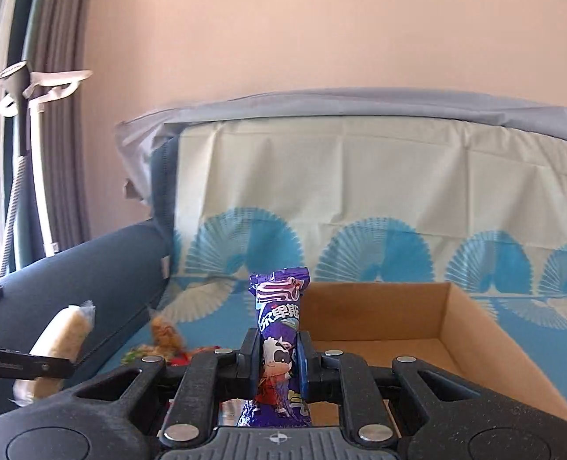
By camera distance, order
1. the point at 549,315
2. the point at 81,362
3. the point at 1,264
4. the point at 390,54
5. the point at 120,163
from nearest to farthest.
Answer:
the point at 81,362 < the point at 549,315 < the point at 1,264 < the point at 390,54 < the point at 120,163

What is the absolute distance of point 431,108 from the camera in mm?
722

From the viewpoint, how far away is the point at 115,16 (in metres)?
0.891

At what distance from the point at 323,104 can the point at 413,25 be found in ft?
1.417

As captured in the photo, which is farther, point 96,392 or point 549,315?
point 549,315

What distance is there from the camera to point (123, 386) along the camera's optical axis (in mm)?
72

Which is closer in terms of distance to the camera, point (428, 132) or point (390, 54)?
point (428, 132)

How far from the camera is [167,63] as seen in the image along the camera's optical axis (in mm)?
911

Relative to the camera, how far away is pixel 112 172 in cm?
101.3

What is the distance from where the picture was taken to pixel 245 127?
774 mm

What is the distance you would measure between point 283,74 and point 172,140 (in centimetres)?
36.6

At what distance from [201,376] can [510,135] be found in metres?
0.918

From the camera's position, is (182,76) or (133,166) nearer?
(133,166)

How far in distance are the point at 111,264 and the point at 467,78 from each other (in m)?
1.046

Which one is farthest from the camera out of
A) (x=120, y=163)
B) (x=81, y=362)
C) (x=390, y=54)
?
(x=120, y=163)

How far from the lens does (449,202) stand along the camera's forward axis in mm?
699

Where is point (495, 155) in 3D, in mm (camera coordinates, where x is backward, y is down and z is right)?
(-688, -201, 531)

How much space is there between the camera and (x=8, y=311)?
0.317 metres

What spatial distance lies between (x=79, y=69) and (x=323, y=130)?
93.7 centimetres

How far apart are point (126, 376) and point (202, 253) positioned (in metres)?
0.649

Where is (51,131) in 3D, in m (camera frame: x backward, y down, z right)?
(-0.845, -0.345, -0.753)

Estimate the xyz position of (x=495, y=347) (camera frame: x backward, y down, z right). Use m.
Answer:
(-0.321, 0.137, 0.261)

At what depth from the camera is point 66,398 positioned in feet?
0.186
